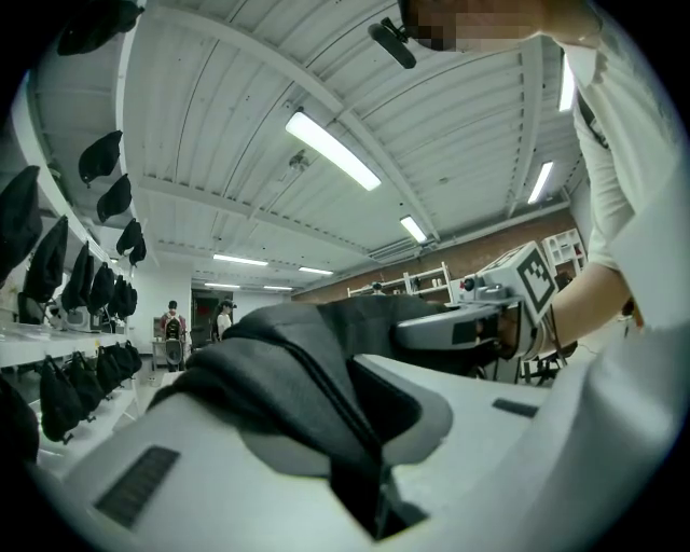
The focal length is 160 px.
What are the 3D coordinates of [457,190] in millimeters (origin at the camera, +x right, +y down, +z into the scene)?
(1989, -1501, 2306)

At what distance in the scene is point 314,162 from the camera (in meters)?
1.689

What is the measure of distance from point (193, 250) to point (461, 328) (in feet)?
14.852

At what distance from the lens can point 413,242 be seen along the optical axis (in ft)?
12.946

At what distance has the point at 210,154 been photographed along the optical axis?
1.233 m

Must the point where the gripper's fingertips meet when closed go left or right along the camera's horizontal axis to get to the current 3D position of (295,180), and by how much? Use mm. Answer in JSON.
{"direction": "left", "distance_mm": 641}

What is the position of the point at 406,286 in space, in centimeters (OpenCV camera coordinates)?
(162.1, 26.8, 400.7)

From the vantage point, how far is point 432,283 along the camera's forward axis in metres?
3.681

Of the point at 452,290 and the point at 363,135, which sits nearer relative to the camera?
the point at 363,135

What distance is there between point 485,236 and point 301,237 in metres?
4.511

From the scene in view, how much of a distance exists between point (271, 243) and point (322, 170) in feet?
7.087

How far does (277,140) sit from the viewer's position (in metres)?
1.325

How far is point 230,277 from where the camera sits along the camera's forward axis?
4229mm

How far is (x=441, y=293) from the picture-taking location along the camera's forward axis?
3.639 m

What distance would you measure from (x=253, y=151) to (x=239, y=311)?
4.230 m

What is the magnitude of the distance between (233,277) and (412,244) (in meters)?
5.138

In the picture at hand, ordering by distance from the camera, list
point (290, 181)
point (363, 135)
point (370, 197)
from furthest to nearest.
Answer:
point (370, 197), point (290, 181), point (363, 135)

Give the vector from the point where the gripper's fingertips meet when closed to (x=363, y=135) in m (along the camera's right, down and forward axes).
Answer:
(0.177, -1.357, 1.109)

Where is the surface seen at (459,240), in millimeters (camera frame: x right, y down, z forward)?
(2917, -881, 3537)

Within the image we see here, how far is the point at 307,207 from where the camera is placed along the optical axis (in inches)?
98.38

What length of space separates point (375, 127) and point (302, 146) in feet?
2.623

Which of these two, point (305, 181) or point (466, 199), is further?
point (466, 199)

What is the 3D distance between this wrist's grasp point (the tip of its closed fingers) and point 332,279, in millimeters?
4845

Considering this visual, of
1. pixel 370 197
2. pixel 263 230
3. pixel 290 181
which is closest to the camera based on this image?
pixel 290 181

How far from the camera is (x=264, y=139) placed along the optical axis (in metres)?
1.277

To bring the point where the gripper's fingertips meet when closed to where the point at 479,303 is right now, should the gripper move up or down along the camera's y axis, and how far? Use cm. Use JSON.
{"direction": "up", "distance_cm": 2.2}

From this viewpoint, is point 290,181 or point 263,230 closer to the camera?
point 290,181
